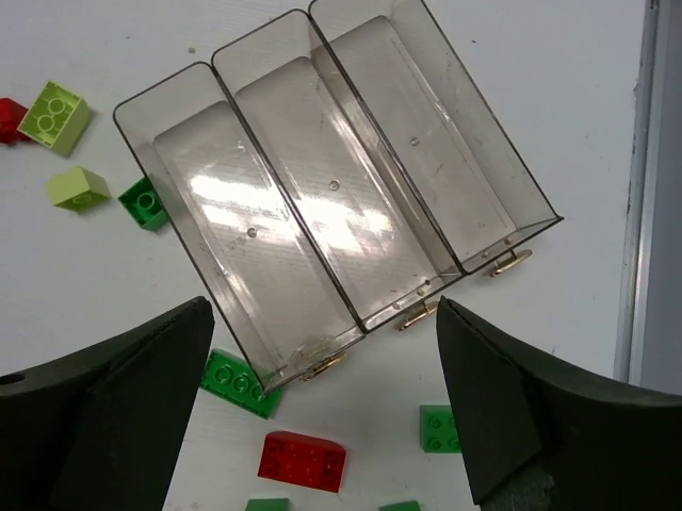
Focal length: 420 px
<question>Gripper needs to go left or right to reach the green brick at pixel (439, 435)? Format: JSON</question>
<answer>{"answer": "right"}</answer>
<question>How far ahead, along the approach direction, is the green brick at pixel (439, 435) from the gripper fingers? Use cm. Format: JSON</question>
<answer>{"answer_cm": 1.7}</answer>
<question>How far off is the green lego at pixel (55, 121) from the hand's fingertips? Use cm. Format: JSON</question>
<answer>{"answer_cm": 31.4}</answer>
